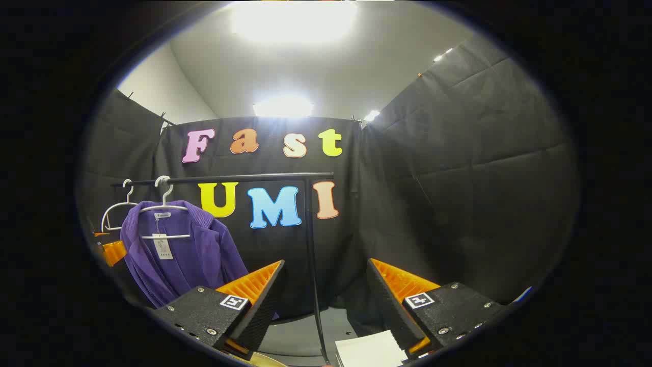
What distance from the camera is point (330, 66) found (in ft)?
5.85

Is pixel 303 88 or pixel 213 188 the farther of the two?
pixel 303 88

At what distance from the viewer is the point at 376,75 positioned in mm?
1911

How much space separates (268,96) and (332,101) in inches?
48.54

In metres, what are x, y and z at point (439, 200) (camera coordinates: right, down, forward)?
(0.456, 0.061, 0.548)

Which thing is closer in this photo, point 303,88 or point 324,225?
point 324,225

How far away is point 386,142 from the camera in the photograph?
93.8 cm

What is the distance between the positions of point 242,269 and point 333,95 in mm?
3085

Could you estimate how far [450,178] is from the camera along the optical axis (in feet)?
1.62

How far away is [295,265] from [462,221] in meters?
1.10

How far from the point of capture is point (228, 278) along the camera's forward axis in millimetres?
378

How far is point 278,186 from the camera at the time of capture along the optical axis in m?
1.12

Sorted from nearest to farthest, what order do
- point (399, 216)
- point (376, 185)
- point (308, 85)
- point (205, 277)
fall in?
point (205, 277) < point (399, 216) < point (376, 185) < point (308, 85)

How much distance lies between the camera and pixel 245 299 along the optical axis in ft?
0.22

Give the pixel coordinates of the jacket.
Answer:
(183,255)

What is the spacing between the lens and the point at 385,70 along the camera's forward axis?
5.752 feet

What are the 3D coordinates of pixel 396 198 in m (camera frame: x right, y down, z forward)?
(0.385, 0.068, 0.857)

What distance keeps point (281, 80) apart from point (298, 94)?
0.51 meters
